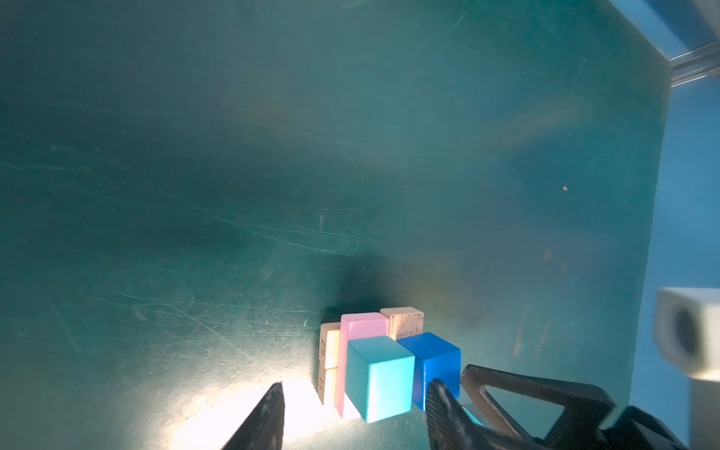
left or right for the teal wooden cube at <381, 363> Right.
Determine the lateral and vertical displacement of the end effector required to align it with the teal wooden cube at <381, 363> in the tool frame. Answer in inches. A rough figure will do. 1 inch to the right, 1 inch down.
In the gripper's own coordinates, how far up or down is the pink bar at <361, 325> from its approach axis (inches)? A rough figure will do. It's 1 inch down.
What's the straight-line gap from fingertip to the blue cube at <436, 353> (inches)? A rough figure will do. ~3 inches.
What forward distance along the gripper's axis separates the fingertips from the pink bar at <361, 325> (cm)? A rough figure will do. ~6 centimetres.
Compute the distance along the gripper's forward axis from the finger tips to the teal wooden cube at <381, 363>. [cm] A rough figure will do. ~3 centimetres.
